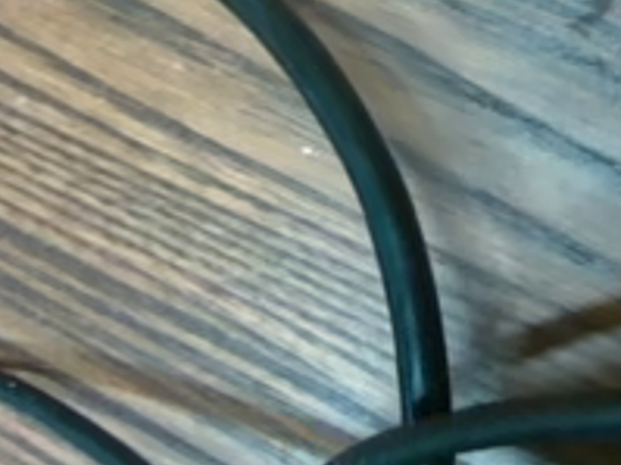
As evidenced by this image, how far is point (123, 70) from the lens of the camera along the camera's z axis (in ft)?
0.402

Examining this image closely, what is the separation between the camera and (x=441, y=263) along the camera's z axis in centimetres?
10.8

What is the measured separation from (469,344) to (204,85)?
0.138 ft

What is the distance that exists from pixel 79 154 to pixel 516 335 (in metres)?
0.058

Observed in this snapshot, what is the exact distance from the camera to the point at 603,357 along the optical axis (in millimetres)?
102

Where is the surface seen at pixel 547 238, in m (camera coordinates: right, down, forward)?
(0.025, 0.001, 0.102)

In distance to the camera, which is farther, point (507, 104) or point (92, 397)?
point (92, 397)

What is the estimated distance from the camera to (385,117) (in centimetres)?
10.8

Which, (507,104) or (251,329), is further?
(251,329)

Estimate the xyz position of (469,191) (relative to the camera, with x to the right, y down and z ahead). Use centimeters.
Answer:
(1.7, -0.4, 10.5)

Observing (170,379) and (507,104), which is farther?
(170,379)

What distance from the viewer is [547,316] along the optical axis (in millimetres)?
104

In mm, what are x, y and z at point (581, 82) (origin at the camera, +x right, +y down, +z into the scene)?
(27, -15, 97)

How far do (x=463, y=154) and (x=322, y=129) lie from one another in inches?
0.65

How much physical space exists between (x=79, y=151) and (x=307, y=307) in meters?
0.035

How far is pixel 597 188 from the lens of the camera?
0.099 metres

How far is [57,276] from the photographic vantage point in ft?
0.439

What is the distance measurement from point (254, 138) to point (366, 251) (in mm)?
18

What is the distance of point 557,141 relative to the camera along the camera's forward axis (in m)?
0.100

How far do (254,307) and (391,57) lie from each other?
0.034 metres

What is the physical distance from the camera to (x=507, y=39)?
0.328 feet
